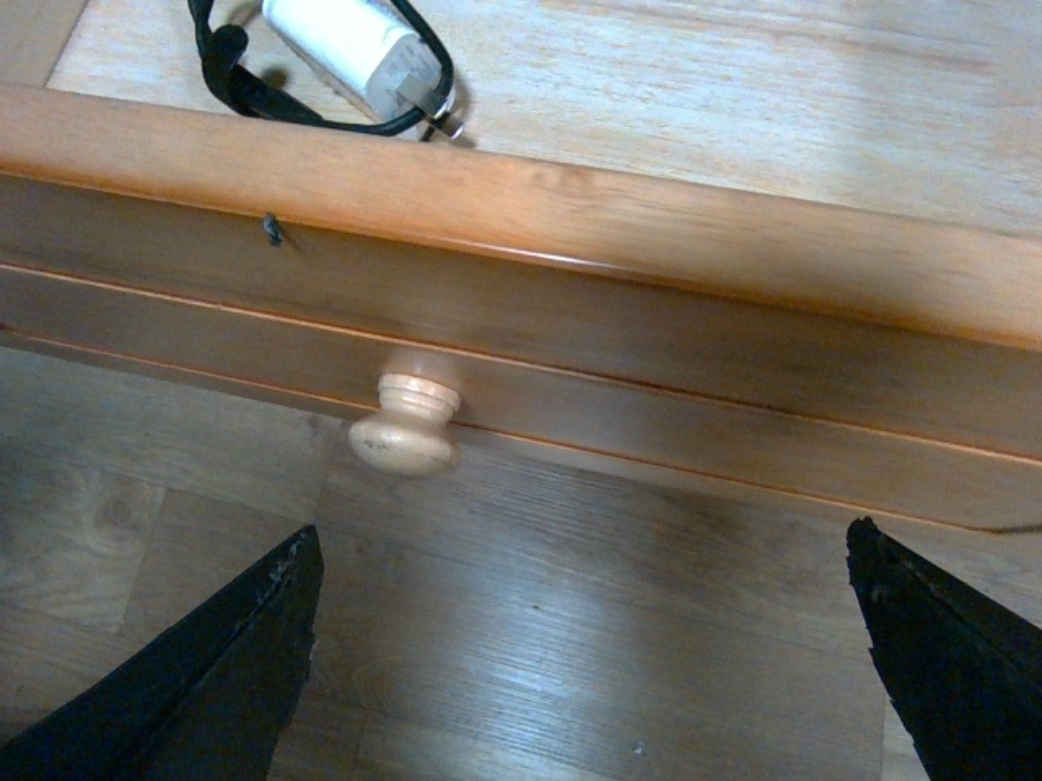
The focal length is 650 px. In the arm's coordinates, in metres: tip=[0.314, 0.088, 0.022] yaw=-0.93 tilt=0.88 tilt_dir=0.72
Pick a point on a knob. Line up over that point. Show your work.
Knob: at (404, 427)
Spot straight below the gripper: (582, 615)
Gap right in the picture ≈ -0.034 m
Gap up in the picture ≈ 0.026 m
Picture right, in the arm's axes = (cos(yaw), sin(yaw)) = (cos(-0.93), sin(-0.93)) = (0.598, -0.802)
Picture up, in the arm's axes = (-sin(yaw), cos(yaw)) = (0.802, 0.598)
Move = gap right × picture right + gap up × picture up = -0.034 × (0.598, -0.802) + 0.026 × (0.802, 0.598) = (0.001, 0.043) m
Goal = tip + move = (0.314, 0.088) + (0.001, 0.043) = (0.315, 0.131) m
Length of the move = √(0.001² + 0.043²) = 0.043 m
Lined up already (within 0.02 m)? 0.043 ≥ 0.02, so no
